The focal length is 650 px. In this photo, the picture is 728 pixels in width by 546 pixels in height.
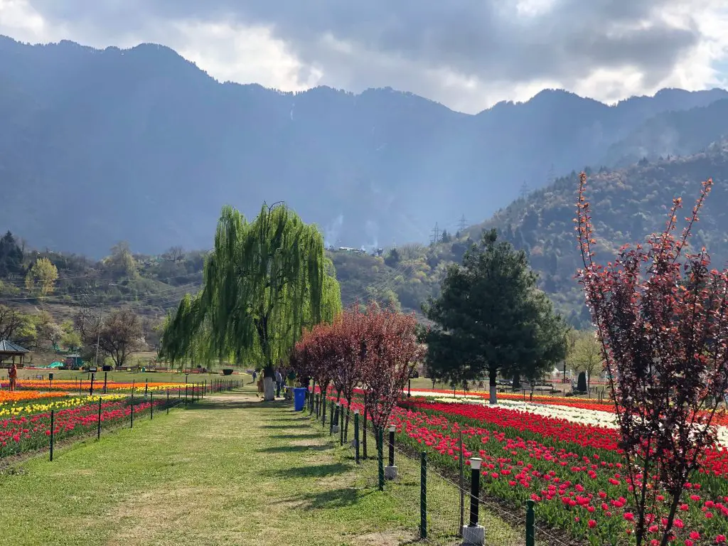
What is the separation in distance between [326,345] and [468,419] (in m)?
5.95

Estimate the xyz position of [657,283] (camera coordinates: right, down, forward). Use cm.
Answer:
(263, 9, 582)

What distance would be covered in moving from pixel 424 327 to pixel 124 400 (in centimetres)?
1833

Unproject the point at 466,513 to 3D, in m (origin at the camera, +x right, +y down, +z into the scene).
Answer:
(1.68, 3.95, 10.66)

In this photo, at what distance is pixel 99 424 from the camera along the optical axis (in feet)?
64.4

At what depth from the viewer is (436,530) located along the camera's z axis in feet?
31.4

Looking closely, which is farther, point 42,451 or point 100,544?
point 42,451

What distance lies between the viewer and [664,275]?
5.81 metres

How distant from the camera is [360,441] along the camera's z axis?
1881 cm

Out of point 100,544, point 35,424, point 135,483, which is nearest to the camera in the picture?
point 100,544

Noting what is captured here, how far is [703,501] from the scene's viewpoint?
11148 mm

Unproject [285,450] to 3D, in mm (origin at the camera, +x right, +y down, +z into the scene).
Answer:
(-2105, 4753, 17375)

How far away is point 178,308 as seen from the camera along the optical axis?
3841cm

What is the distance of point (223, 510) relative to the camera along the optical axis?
10625mm

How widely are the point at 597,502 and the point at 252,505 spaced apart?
5841 mm

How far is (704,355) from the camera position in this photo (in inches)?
229

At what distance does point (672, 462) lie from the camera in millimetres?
5750

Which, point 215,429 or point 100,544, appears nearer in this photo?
point 100,544

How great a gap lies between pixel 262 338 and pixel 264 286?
9.92ft

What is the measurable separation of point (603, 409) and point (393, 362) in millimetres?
24464

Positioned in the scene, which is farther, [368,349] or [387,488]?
[368,349]

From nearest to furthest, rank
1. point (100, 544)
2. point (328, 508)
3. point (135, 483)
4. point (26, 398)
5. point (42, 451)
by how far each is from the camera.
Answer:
point (100, 544), point (328, 508), point (135, 483), point (42, 451), point (26, 398)

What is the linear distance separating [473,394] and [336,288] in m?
18.8
